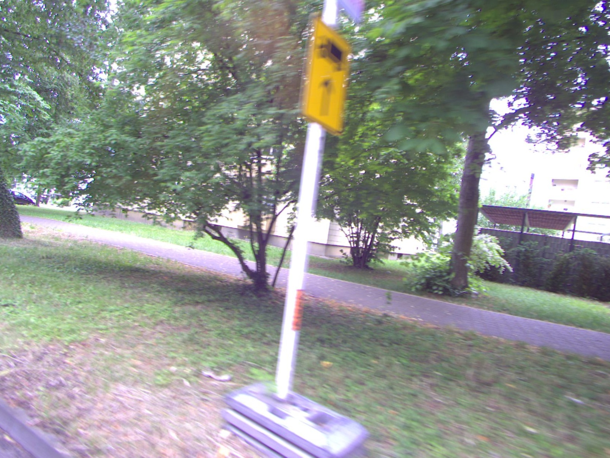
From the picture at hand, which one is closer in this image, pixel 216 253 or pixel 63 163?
pixel 63 163

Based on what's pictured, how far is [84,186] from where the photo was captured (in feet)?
20.5

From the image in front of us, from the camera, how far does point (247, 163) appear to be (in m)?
3.57

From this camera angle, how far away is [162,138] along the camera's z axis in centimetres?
501

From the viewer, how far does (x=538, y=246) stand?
47.7ft

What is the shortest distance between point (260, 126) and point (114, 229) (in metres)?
15.7

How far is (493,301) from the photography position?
31.7ft

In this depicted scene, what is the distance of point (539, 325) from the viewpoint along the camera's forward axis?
24.4ft

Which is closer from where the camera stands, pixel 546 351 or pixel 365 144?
pixel 365 144

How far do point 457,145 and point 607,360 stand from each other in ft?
15.2

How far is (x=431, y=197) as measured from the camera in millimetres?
4351

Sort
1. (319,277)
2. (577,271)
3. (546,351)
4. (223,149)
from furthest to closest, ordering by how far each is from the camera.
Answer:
(577,271) > (319,277) > (546,351) > (223,149)

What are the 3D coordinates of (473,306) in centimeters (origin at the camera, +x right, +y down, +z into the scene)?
(390, 173, 879)

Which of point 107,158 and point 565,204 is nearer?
point 107,158

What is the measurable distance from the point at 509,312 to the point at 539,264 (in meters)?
7.30

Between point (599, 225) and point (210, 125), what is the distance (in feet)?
190

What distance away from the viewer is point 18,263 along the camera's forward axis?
22.1 feet

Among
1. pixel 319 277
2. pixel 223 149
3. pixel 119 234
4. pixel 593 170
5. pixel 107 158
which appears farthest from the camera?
pixel 119 234

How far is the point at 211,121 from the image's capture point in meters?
3.46

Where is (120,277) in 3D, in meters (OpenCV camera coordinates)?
(-3.46, 0.87, 6.94)

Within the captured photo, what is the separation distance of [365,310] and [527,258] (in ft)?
35.2

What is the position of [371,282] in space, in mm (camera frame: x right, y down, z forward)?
(1897, 1472, 10756)

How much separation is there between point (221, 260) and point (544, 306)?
889 cm
